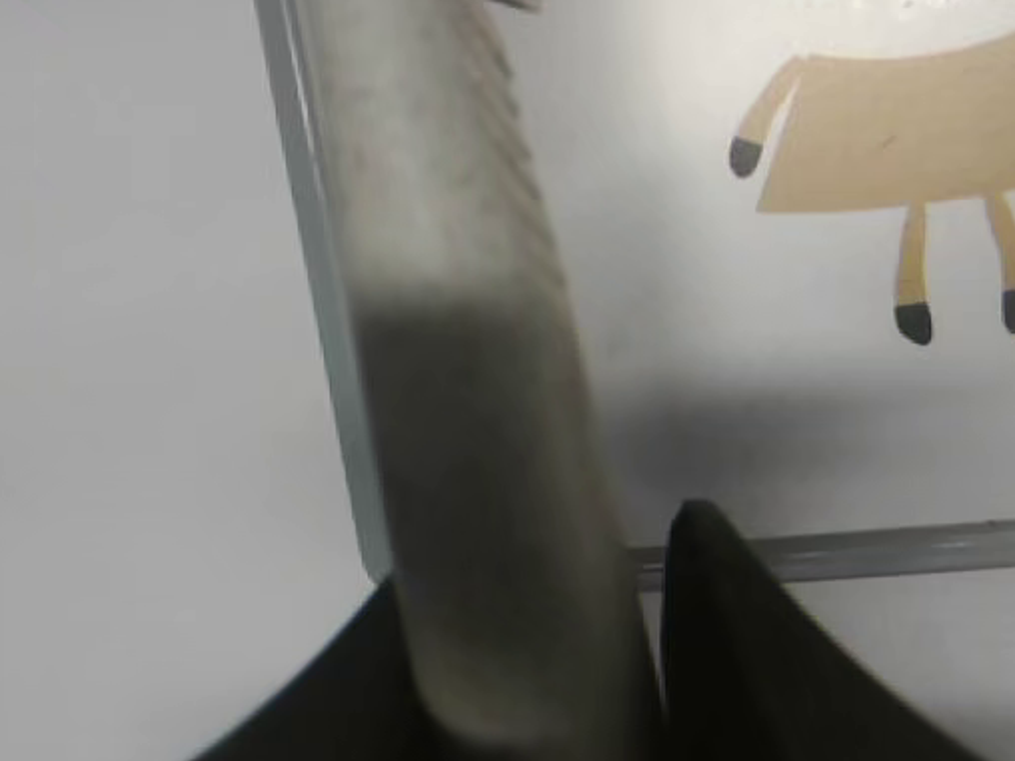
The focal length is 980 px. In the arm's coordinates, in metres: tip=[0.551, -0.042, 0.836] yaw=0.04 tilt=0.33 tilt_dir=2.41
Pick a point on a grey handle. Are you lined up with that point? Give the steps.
Grey handle: pixel (450, 304)
Going straight down, the gripper lands at: (573, 592)
Gap right in the picture ≈ 0.000 m
Gap up in the picture ≈ 0.040 m
Picture right, in the arm's axes = (cos(yaw), sin(yaw)) = (cos(0.04), sin(0.04)) = (0.999, 0.040)
Picture up, in the arm's axes = (-sin(yaw), cos(yaw)) = (-0.040, 0.999)
Move = gap right × picture right + gap up × picture up = 0.000 × (0.999, 0.040) + 0.040 × (-0.040, 0.999) = (-0.002, 0.040) m
New position = tip + move = (0.551, -0.042) + (-0.002, 0.040) = (0.549, -0.002) m
Distance to move = √((-0.002)² + 0.040²) = 0.040 m
Lined up (within 0.02 m)? 0.040 ≥ 0.02, so no
